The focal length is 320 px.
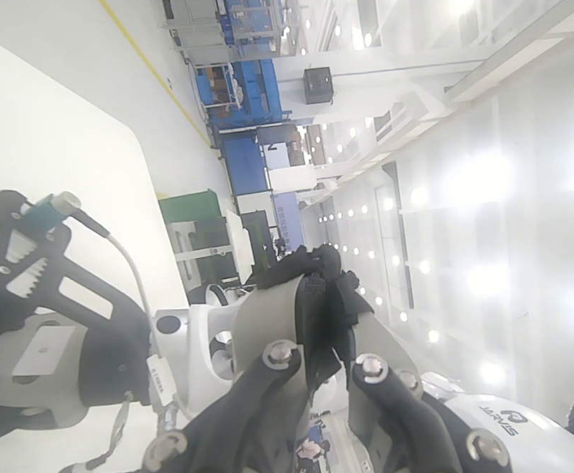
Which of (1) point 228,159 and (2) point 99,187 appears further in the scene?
(1) point 228,159

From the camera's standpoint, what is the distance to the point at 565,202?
236.5cm

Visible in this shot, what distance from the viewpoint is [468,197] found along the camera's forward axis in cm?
374.6

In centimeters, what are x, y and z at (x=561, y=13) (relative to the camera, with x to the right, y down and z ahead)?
(178.9, -141.5, 206.0)

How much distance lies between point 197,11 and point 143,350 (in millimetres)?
5493

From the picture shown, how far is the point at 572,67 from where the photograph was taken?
232.2 cm

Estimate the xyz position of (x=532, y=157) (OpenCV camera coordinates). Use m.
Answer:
(2.209, -0.690, 2.690)

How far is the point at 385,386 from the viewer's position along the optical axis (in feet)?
0.259

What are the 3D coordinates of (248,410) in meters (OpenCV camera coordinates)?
(-0.009, 0.045, 0.077)

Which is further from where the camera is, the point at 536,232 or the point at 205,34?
the point at 205,34

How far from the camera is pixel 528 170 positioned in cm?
273.9

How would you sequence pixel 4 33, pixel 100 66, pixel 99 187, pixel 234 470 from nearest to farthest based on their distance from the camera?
1. pixel 234 470
2. pixel 99 187
3. pixel 4 33
4. pixel 100 66

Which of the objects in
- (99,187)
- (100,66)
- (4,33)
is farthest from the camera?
(100,66)

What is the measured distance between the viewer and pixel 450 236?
439.1 cm

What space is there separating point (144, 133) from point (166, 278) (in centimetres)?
255.7

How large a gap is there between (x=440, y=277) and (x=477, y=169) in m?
2.013

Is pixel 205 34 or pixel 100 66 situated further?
pixel 205 34

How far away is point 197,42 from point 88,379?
5.479 m

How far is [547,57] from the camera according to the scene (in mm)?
2487

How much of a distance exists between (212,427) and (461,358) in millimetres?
5761

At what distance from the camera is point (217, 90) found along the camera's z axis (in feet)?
17.850

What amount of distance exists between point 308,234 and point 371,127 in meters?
2.739

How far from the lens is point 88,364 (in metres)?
0.225
